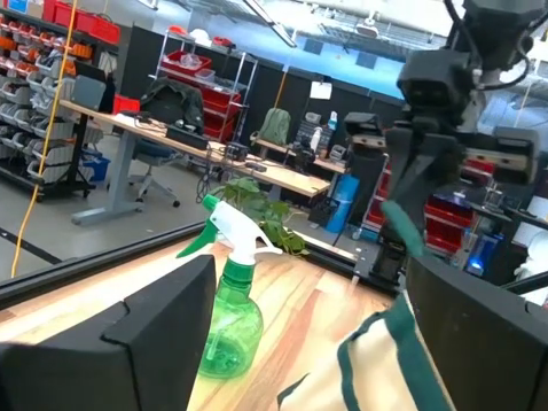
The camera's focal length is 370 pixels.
Projected onto the approach axis, the distance from the fingertips to the green spray bottle @ <235, 332> comes to 20.8 cm.
Centering the claw on the green spray bottle @ <235, 332> means moving it 5.6 cm left and 18.4 cm down.
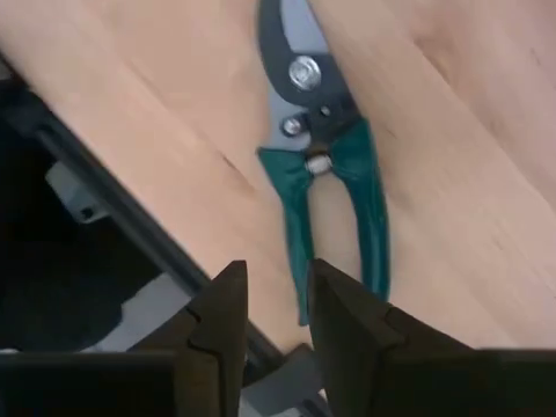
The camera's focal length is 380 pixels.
Projected onto the approach axis, the distance from the fingertips to the tool handle @ <356, 169> comes to 6.7 cm.
Centering the claw on the tool handle @ <356, 169> means moving it 3.9 cm right and 1.4 cm up.
